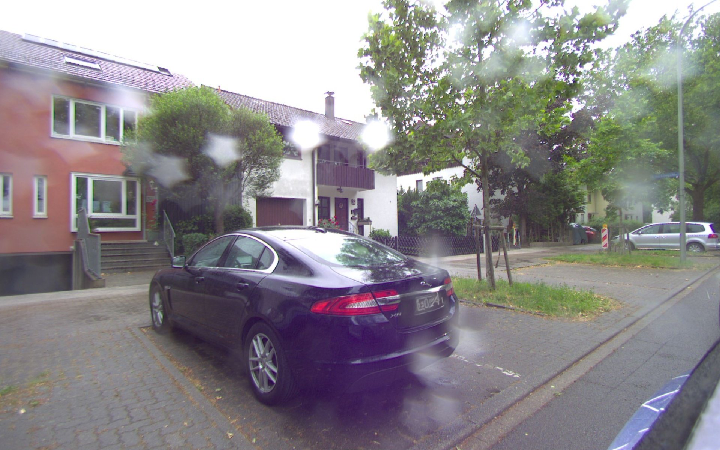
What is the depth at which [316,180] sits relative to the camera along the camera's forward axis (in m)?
17.5

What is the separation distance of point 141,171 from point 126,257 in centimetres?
265

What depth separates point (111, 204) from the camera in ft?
46.8

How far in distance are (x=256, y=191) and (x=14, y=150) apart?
323 inches

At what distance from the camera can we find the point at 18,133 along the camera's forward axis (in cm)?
1266

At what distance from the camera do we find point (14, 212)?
1254cm

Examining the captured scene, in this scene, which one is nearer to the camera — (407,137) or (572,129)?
(407,137)

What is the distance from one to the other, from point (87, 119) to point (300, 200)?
32.6 ft

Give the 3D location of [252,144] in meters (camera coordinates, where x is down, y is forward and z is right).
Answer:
(-2.26, 11.55, -3.19)

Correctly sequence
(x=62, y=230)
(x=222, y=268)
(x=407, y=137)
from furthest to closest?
1. (x=62, y=230)
2. (x=407, y=137)
3. (x=222, y=268)

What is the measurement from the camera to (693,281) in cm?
956

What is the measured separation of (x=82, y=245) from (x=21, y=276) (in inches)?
151

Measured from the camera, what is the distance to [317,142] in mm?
19300

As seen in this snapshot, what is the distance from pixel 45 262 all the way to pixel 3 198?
8.98ft

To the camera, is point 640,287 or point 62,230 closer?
point 640,287

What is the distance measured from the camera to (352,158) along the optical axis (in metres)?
20.7

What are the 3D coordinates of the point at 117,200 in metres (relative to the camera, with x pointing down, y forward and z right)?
(-0.76, 14.38, -9.16)

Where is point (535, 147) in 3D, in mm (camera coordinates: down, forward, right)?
(-3787, 20177, 9770)

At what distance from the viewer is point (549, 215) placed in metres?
24.0

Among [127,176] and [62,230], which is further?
[127,176]

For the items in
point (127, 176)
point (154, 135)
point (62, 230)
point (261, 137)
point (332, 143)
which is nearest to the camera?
point (154, 135)

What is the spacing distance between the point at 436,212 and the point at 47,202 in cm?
1612

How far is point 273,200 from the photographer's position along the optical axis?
1639cm
